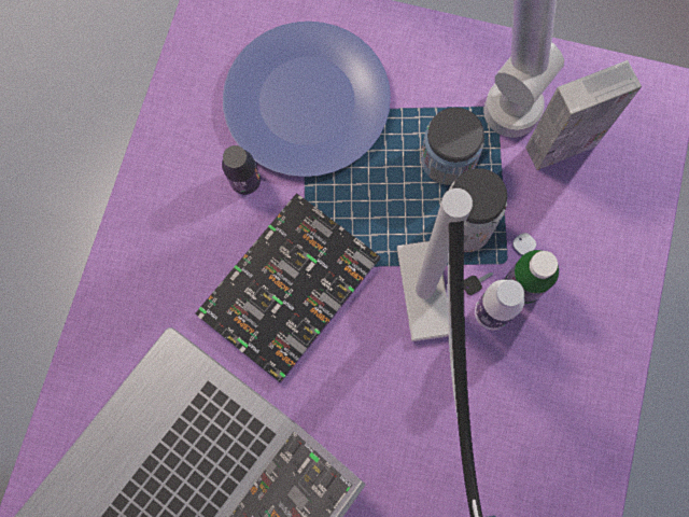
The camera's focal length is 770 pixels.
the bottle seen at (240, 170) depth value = 98.5 cm
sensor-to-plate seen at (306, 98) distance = 108.2 cm
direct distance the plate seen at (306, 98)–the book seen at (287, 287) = 27.1 cm
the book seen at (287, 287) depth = 101.0 cm
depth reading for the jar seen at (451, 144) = 96.2 cm
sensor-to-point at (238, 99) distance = 107.6 cm
